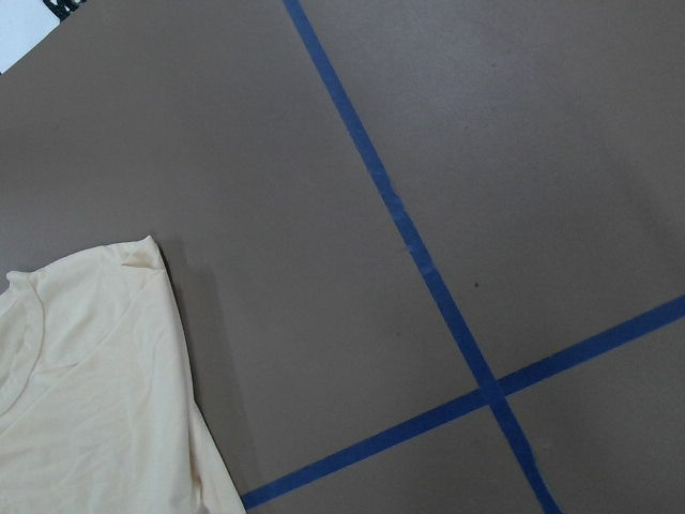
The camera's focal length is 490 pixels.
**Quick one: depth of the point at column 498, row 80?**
29.2 centimetres.

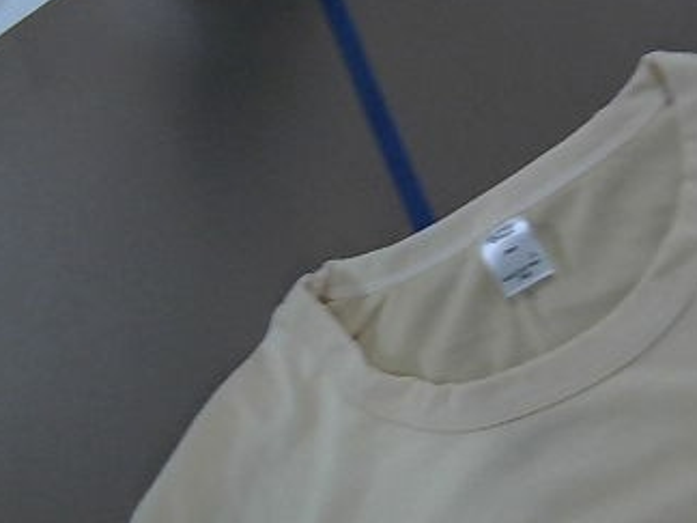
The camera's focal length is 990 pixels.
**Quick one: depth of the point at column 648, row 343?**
34.8 centimetres.

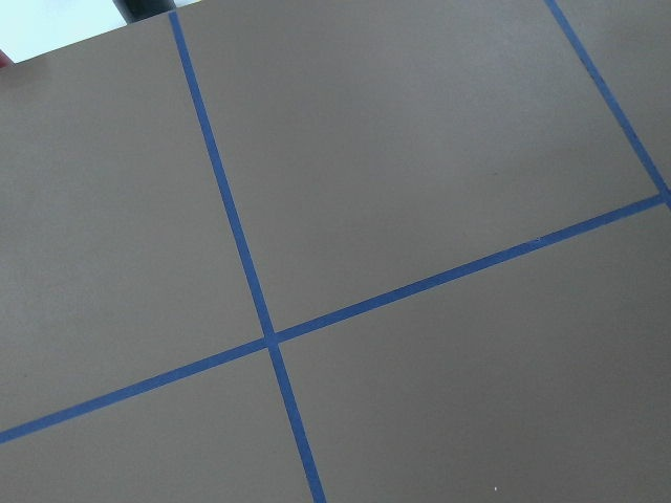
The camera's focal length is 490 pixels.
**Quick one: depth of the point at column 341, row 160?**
49.7 centimetres.

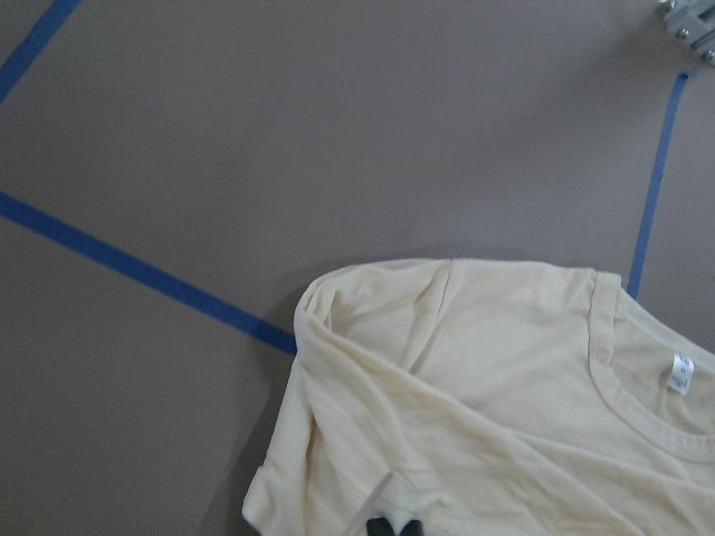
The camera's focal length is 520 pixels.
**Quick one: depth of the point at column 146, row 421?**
24.9 centimetres.

